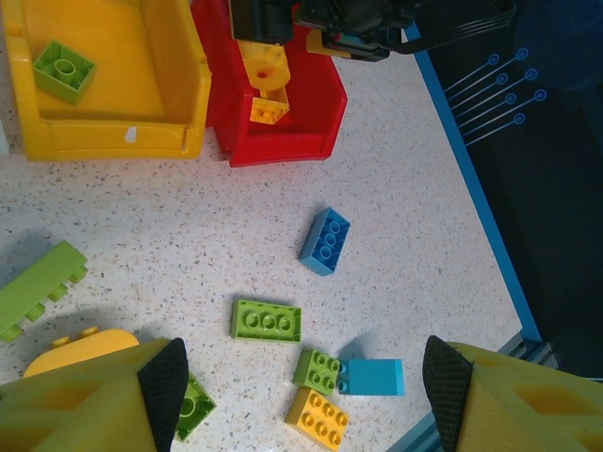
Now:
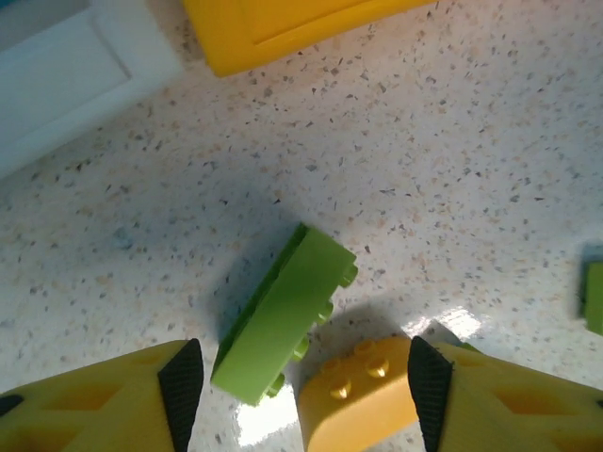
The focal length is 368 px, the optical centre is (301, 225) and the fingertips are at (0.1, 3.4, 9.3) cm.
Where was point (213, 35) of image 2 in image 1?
[33, 140]
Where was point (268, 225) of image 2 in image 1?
[37, 250]
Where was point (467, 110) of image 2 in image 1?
[175, 213]
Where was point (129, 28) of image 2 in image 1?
out of view
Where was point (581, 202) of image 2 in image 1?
[233, 270]
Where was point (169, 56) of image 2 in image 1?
[3, 143]
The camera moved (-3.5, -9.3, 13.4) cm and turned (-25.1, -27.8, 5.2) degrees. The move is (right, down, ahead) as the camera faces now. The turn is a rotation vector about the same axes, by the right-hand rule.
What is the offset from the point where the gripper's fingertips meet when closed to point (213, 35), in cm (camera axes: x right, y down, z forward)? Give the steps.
Same point in image 1: (33, 140)
Lens distortion: small, but the shift is too small to rely on once the turn is undone
Depth by eye ≈ 10.7 cm
Right of the camera = (x − centre x) × depth / focal length = (213 − 301) × 10.7 / 368 = -2.6 cm
Down from the camera = (y − centre y) × depth / focal length = (35 − 225) × 10.7 / 368 = -5.5 cm
From the fingertips = (right, down, depth) − fingertips = (-2.6, -5.5, 10.7) − (0.1, 3.4, 9.3) = (-2.7, -8.9, 1.4) cm
Between the fingers? no
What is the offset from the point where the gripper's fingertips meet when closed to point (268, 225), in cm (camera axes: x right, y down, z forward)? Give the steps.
Same point in image 1: (37, 250)
Lens distortion: small
Without the rotation = (37, 250) rotated by (25.1, 27.8, -5.2) degrees = (241, 104)
Parallax in y = 104 − 225 = -121 px
Pixels from centre = 104 − 225 = -121 px
Depth = (focal length × move down − pixels from centre × move ahead) / parallax = (368 × (-9.3) − (-121) × 13.4) / (-121) = (-3422.4 − (-1621.4)) / (-121) = -1801 / (-121) = 14.9 cm
Right of the camera = (x − centre x) × depth / focal length = (268 − 301) × 14.9 / 368 = -1.3 cm
Down from the camera = (y − centre y) × depth / focal length = (225 − 225) × 14.9 / 368 = 0.0 cm
From the fingertips = (right, down, depth) − fingertips = (-1.3, 0.0, 14.9) − (0.1, 3.4, 9.3) = (-1.4, -3.4, 5.6) cm
Between the fingers? no
